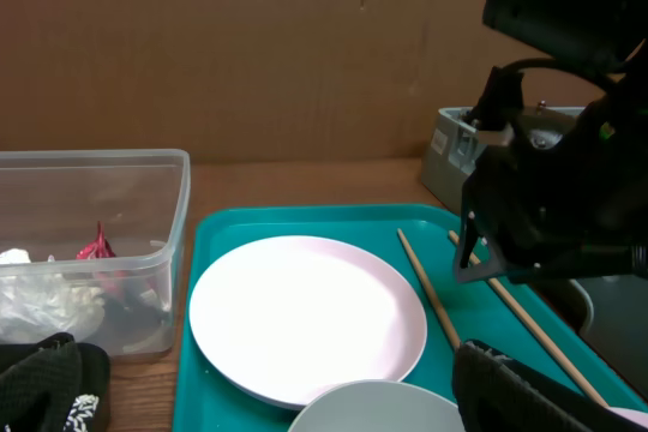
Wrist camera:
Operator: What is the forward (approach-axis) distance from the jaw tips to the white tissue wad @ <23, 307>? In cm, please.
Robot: 12.3cm
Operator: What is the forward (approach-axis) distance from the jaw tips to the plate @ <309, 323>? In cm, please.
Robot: 17.6cm
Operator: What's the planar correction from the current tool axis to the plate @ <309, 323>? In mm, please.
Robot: right 33mm, down 145mm
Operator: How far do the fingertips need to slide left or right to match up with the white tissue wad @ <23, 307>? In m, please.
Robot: left 0.154m
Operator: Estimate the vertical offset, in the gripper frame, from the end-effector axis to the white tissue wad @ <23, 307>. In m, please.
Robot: down 0.087m
